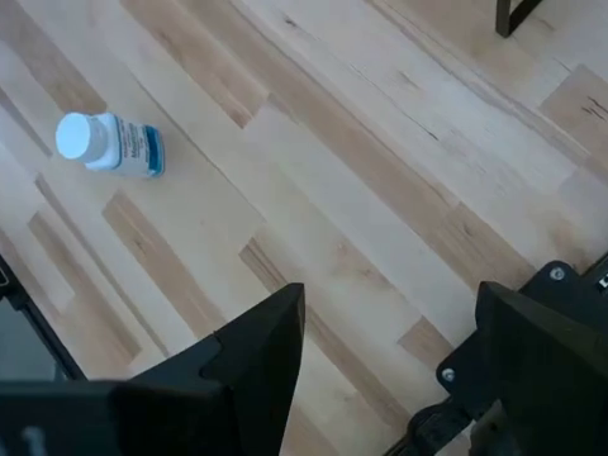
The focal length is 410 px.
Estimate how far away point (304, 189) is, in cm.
36.5
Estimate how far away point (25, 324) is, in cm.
46.6
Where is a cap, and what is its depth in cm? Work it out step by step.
Position in the image: (80, 128)
Endpoints: (57, 131), (105, 143)
Size in the image = √((105 − 57)² + (143 − 131)²) = 49 px
True size ≈ 4.2 cm
Distance = focal length × true size ÷ size in the image = 410 × 4.2 ÷ 49 = 35.1 cm
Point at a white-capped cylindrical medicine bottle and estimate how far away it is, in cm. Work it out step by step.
Position in the image: (114, 145)
Endpoints: (106, 170), (116, 115)
Size in the image = √((116 − 106)² + (170 − 115)²) = 56 px
True size ≈ 4.9 cm
Distance = focal length × true size ÷ size in the image = 410 × 4.9 ÷ 56 = 35.9 cm
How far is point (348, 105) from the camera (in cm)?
35.4
